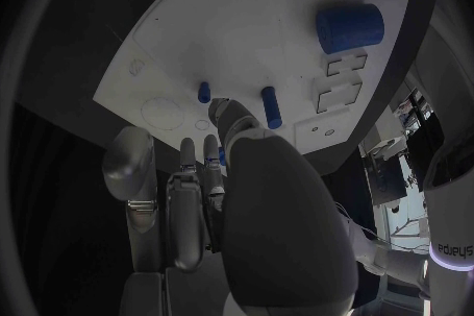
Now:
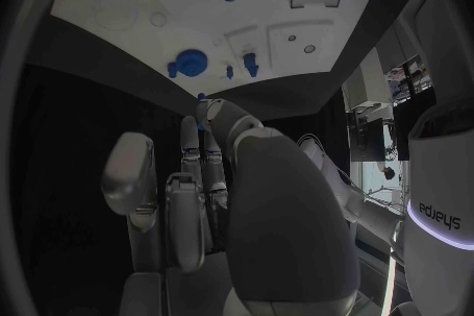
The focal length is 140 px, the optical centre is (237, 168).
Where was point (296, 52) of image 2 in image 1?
[318, 137]
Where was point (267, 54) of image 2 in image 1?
[293, 143]
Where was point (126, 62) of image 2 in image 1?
[167, 150]
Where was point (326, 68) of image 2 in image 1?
[343, 139]
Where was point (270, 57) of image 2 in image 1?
[295, 144]
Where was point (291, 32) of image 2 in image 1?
[314, 125]
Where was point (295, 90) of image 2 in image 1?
[316, 160]
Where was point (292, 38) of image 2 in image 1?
[315, 129]
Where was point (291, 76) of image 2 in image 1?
[312, 152]
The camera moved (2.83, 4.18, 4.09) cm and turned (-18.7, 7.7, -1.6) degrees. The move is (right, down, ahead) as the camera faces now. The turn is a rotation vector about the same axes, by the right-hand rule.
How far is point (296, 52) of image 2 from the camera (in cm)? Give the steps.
Same point in image 1: (318, 137)
Lens distortion: too large to triangulate
Depth ≈ 22.6 cm
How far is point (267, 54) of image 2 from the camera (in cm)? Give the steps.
Same point in image 1: (293, 143)
Lens distortion: too large to triangulate
Depth ≈ 23.6 cm
